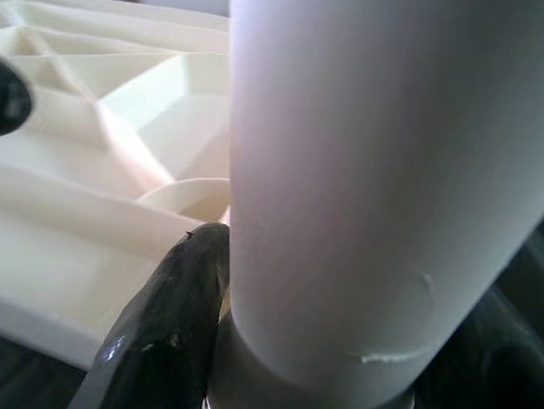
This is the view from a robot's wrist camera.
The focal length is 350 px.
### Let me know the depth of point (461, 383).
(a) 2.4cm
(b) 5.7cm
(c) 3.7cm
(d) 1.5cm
b

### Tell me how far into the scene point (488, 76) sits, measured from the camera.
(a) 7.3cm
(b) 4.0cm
b

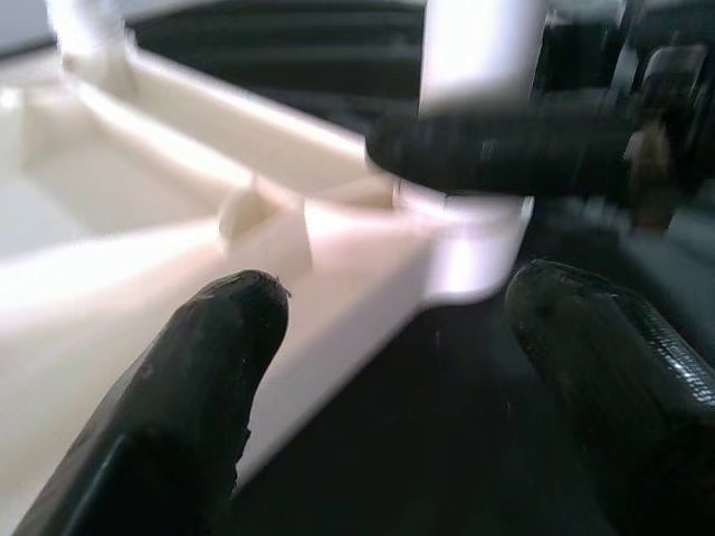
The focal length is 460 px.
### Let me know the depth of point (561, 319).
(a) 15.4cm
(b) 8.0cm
b

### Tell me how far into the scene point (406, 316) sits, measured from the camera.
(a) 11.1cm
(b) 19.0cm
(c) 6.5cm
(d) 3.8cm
b

